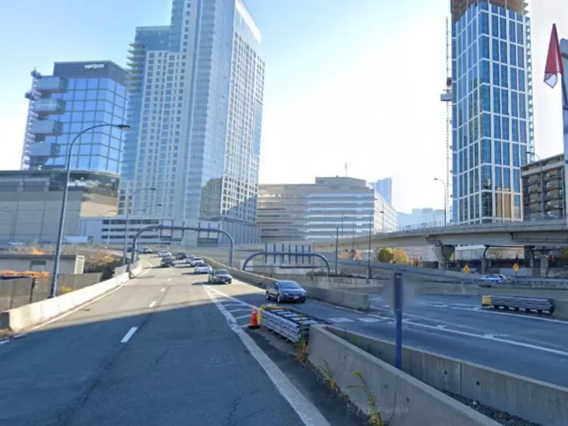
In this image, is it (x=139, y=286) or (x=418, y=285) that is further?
(x=139, y=286)

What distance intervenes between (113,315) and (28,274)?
19.5 m

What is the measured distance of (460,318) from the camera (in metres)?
19.2

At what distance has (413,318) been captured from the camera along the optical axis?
60.8ft

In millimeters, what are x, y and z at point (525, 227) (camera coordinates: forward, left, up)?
(47440, -28811, -1706)

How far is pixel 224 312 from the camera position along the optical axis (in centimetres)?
1928

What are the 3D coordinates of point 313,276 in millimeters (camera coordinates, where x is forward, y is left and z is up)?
(55166, -4030, -8637)

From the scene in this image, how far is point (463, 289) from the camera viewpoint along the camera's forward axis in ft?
116

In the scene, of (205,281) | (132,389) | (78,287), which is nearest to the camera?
(132,389)

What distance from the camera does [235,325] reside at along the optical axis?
1539 cm

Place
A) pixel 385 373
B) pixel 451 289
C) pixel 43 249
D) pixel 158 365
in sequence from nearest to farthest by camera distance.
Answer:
pixel 385 373 < pixel 158 365 < pixel 451 289 < pixel 43 249

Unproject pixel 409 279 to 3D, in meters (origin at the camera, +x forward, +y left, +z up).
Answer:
(6.51, -2.03, -1.08)

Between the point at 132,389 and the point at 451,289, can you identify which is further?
the point at 451,289

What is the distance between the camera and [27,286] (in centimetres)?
1904

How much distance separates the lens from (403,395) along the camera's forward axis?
496 cm

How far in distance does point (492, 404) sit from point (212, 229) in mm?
59155

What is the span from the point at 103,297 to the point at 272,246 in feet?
82.2

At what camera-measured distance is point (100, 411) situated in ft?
20.3

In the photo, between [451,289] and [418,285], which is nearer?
[418,285]

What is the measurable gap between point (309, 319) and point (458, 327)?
790 centimetres

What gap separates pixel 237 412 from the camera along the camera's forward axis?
6094mm

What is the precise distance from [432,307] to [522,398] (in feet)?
65.9

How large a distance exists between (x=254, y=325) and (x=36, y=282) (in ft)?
41.8
